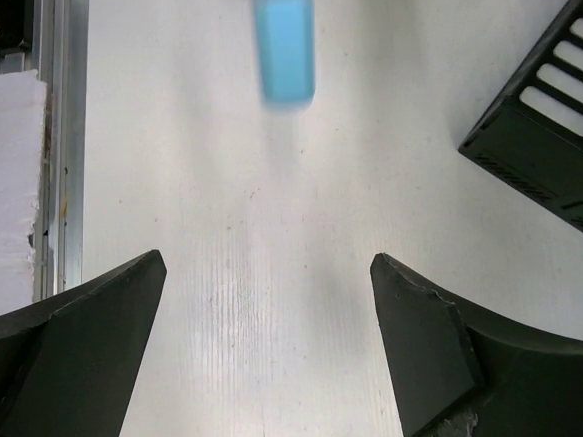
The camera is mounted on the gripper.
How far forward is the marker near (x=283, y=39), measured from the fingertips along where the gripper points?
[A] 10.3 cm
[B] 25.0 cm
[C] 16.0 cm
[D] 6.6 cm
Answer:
D
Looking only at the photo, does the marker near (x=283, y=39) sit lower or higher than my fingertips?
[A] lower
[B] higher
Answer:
B
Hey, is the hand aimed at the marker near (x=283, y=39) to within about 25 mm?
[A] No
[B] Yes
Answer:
A
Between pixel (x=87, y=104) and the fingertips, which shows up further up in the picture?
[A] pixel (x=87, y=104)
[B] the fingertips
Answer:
A
